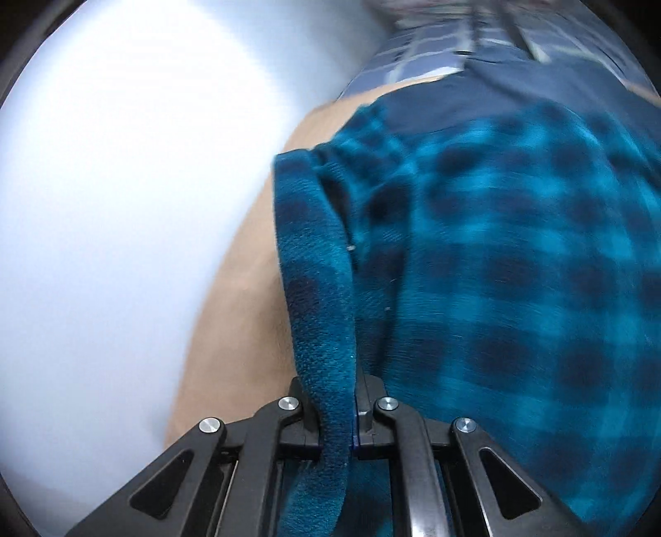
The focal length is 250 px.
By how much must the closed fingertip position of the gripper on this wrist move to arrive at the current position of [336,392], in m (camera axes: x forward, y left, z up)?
(-0.053, 0.000, 0.002)

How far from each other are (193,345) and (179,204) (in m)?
0.201

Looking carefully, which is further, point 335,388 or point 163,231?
point 163,231

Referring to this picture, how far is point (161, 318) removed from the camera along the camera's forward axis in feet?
1.037

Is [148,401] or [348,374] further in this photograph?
[148,401]

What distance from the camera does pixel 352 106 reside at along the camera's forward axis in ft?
1.064

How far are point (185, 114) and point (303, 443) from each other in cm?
42.3

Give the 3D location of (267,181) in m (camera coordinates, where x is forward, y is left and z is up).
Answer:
(0.376, 0.105, 0.168)

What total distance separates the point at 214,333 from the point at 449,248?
0.871ft

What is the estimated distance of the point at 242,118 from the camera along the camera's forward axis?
34.0cm

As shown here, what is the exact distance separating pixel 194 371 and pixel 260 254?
0.174 meters

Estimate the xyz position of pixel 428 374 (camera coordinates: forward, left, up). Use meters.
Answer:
(0.108, -0.045, -0.042)

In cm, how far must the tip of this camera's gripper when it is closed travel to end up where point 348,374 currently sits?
4.9

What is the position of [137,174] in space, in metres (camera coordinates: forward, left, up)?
(0.247, 0.267, 0.152)

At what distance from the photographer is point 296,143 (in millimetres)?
375

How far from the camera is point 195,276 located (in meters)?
0.349

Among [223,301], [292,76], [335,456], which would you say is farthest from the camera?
[292,76]

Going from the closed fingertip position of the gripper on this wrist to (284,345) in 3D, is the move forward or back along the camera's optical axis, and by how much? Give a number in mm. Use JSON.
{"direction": "forward", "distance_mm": 74}

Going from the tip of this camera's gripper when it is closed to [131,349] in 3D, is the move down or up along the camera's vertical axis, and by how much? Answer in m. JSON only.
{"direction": "down", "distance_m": 0.059}

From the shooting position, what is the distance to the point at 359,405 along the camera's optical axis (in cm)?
7.6

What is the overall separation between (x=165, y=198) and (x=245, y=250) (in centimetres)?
15.1

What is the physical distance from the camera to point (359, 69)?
1.616 ft

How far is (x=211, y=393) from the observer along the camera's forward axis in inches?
9.44

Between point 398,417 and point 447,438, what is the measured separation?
1.8 centimetres

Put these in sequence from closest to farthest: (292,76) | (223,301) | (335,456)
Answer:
(335,456)
(223,301)
(292,76)

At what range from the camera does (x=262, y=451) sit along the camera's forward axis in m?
0.054
